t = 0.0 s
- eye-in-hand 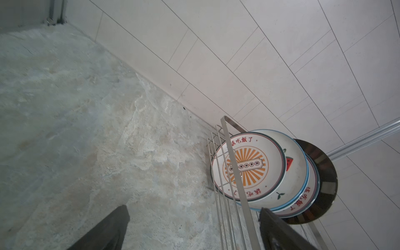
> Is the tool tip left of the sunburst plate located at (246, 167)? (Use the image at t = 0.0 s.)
Yes.
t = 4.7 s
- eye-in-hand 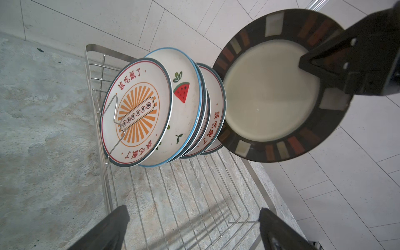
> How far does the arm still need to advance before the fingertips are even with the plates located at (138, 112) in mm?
179 mm.
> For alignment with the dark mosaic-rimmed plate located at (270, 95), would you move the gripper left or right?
Right.
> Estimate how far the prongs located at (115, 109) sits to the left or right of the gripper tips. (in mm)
Left 151 mm.
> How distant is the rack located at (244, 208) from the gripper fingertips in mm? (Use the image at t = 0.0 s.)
177 mm.
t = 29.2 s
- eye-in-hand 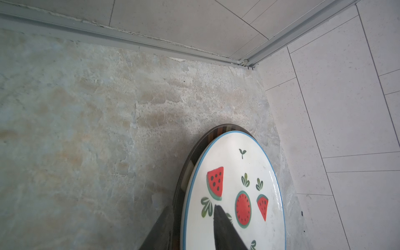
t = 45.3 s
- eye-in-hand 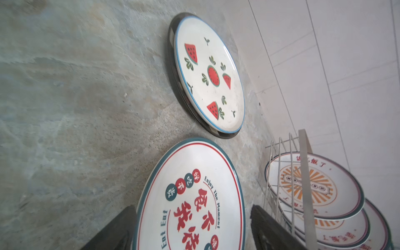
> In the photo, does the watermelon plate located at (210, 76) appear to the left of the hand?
No.
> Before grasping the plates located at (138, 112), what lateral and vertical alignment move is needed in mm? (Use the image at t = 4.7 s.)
Left 95 mm and up 6 mm.
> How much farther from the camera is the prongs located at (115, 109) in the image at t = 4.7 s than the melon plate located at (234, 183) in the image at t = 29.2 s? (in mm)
94 mm.
